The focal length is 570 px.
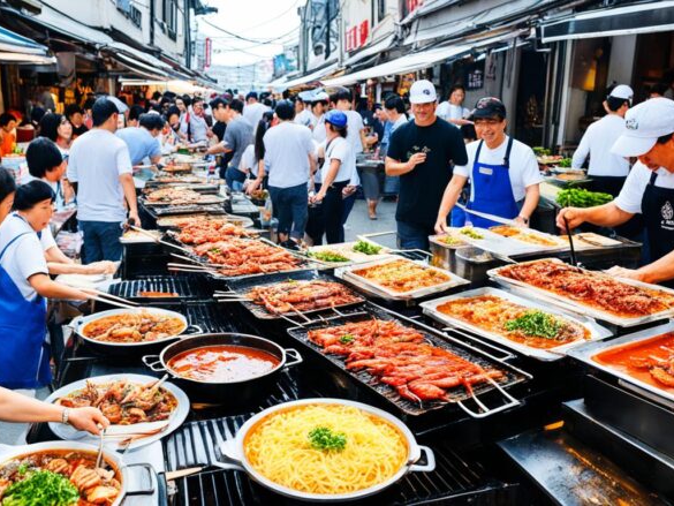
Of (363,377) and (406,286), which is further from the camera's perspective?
(406,286)

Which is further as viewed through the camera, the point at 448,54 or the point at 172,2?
the point at 172,2

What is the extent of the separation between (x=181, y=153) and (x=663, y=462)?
13631 millimetres

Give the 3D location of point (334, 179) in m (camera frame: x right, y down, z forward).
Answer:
(-0.05, -1.26, 9.73)

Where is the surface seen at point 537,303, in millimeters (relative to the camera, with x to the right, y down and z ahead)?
(1366, 347, 3971)

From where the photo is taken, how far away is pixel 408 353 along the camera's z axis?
10.6ft

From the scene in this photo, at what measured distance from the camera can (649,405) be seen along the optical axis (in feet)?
8.50

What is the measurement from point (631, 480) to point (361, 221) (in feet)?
36.5

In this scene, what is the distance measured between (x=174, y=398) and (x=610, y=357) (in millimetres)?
2245

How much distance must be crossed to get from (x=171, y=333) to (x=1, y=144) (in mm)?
9491

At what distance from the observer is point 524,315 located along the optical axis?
3622 mm

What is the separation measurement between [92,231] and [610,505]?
6.59 metres

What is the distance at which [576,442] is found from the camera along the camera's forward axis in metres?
2.90

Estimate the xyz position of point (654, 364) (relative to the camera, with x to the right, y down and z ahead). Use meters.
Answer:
(1.57, 0.55, 2.91)

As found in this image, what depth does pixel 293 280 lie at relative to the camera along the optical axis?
4.58 metres

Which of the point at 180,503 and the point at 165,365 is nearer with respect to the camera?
the point at 180,503

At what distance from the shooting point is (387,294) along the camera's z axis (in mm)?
4075

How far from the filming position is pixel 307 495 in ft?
7.04

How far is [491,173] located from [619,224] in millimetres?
1631

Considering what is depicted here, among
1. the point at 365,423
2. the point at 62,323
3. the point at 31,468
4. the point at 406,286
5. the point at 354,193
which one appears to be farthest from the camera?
the point at 354,193

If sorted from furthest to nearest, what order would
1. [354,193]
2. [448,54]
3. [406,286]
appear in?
1. [448,54]
2. [354,193]
3. [406,286]

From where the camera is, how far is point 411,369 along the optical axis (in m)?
2.96

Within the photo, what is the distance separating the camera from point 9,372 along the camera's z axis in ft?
14.2
